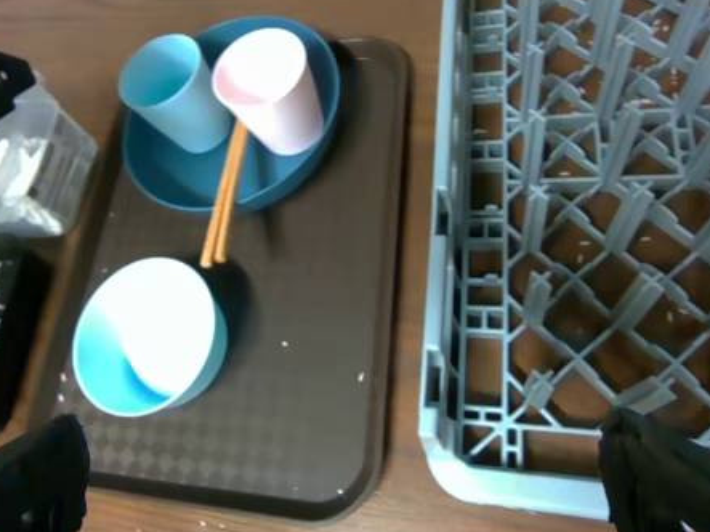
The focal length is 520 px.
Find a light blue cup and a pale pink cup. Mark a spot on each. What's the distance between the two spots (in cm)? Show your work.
Light blue cup: pixel (167, 76), depth ≈ 45.7 cm
Pale pink cup: pixel (270, 63), depth ≈ 42.2 cm
Difference in the image plane ≈ 9.5 cm
Depth difference = 45.7 − 42.2 = 3.5 cm
Total distance = √(difference in the image plane² + depth difference²) = √(9.5² + 3.5²) = 10.1 cm
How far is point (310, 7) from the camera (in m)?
0.535
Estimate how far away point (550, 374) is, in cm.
32.2
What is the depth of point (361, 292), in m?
0.400
